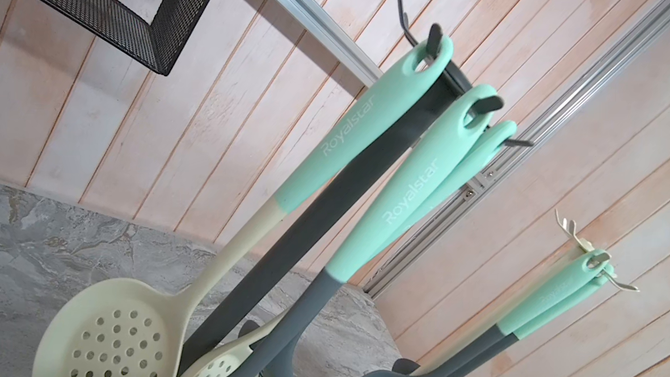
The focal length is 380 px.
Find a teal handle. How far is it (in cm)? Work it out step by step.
Pixel: (400, 86)
Endpoints: (278, 203), (450, 39)
Size in the image = √((450 - 278)² + (203 - 39)²) = 238 px
Actual size ≈ 11.2 cm
Distance = focal length · actual size / size in the image = 380 · 11.2 / 238 = 17.9 cm
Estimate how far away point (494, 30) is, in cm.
64.2
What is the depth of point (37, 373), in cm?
26.0
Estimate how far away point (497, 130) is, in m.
0.18
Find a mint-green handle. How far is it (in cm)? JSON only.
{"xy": [570, 279], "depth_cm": 34.2}
